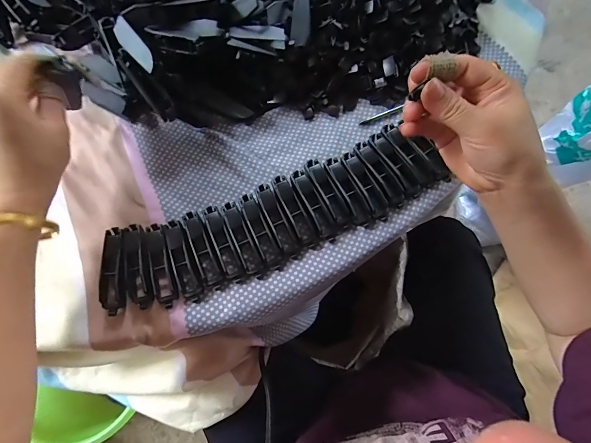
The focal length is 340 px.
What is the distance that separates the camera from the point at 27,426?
0.798 ft

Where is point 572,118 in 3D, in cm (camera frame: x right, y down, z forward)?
(67.2, -25.2, 82.0)

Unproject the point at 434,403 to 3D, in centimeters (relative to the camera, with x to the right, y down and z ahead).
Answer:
(14.9, 19.5, 37.2)

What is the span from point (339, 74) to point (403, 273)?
0.350 m

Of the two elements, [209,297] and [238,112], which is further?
[238,112]

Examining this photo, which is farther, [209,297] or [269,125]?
[269,125]

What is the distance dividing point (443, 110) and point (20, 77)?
0.311 metres

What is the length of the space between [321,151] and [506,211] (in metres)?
0.175

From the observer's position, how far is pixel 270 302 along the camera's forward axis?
1.007 ft

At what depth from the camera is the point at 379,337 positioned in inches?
21.36

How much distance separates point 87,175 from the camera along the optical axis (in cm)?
34.0

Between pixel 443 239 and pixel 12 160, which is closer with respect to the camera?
pixel 12 160

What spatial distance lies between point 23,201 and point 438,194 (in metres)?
0.359

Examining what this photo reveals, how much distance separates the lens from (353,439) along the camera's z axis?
360 mm

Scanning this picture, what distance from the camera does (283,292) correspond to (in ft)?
1.012

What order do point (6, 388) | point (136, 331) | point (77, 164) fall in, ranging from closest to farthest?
point (6, 388) → point (136, 331) → point (77, 164)

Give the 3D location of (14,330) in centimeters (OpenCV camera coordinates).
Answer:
(-20.6, 8.0, 25.1)

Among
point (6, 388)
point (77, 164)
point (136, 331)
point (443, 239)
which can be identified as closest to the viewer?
point (6, 388)

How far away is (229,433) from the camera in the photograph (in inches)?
16.79

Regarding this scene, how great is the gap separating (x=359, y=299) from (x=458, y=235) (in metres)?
0.419

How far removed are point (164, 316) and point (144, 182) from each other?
0.136 m

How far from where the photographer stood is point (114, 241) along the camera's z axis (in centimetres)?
30.5

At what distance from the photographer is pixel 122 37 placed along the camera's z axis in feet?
1.039
